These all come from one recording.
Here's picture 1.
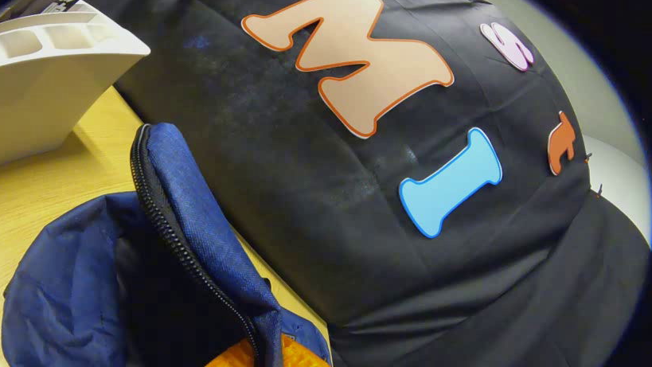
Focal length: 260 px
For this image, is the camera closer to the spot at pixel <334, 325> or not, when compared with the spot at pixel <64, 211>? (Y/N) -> N
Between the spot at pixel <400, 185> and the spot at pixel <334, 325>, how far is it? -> 444 millimeters
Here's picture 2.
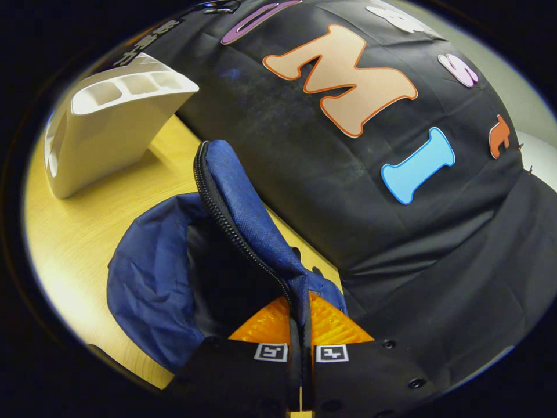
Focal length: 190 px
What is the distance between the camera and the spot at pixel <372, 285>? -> 669 millimeters
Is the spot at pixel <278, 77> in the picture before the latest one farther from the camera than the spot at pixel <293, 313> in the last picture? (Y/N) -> Y
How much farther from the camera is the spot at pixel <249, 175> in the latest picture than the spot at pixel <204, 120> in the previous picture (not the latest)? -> 83 millimeters
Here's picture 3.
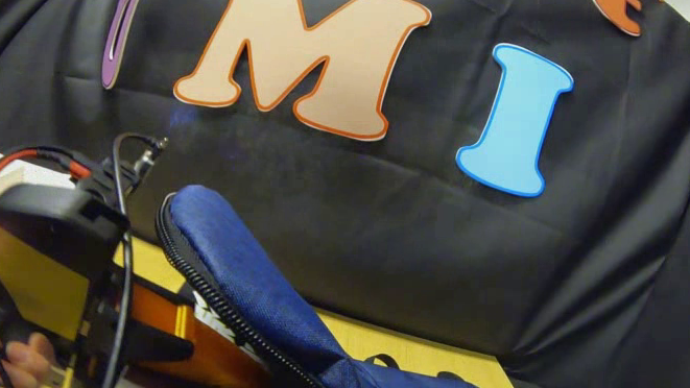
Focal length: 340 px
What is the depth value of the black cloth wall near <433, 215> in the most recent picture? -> 534 millimeters
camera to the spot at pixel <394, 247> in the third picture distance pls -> 546 millimeters
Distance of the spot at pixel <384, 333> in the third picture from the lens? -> 549 millimeters
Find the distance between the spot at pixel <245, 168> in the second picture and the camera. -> 552 millimeters
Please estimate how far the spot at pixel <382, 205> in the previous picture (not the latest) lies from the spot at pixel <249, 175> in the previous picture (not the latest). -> 426 millimeters
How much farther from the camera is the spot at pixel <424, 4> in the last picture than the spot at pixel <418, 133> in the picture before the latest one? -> 95 millimeters
